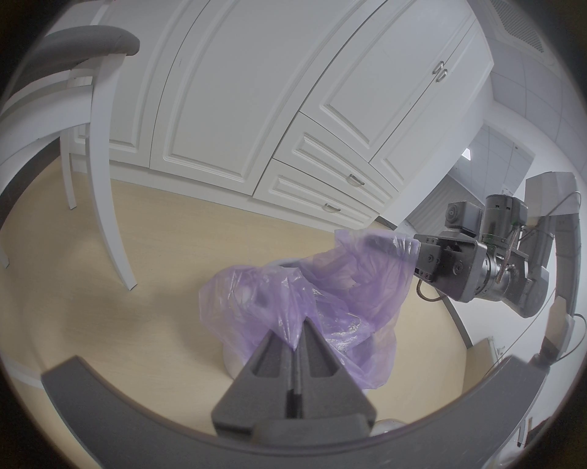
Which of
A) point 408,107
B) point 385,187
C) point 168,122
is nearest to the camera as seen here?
point 168,122

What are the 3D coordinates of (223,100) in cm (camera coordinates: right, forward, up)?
(-20.3, 34.5, 38.7)

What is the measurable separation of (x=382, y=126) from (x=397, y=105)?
0.114 meters

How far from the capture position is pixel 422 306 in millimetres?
1009

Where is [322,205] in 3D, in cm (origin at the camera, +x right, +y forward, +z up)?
(14.1, 76.5, 14.8)

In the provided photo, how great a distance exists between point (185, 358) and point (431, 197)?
6730 mm

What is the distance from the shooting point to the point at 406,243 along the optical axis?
0.120m

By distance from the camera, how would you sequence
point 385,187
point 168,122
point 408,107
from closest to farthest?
1. point 168,122
2. point 408,107
3. point 385,187

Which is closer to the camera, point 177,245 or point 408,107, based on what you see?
point 177,245

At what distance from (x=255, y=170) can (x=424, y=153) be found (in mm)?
909

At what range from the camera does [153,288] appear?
0.284 m

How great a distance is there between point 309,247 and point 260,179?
0.373 meters

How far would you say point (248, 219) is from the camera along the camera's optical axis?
2.133ft

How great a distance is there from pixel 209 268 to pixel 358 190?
0.728 m

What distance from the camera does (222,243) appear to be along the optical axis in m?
0.495

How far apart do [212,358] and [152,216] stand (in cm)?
44.6

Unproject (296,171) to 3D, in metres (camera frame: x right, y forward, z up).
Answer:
(0.009, 0.591, 0.249)

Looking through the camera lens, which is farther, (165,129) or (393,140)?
(393,140)

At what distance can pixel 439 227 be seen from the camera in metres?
4.406

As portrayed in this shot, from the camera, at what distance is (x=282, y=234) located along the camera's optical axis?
0.701 metres

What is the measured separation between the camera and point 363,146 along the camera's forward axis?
0.575 metres

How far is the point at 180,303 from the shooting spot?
303 mm

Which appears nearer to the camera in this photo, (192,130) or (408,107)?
(192,130)
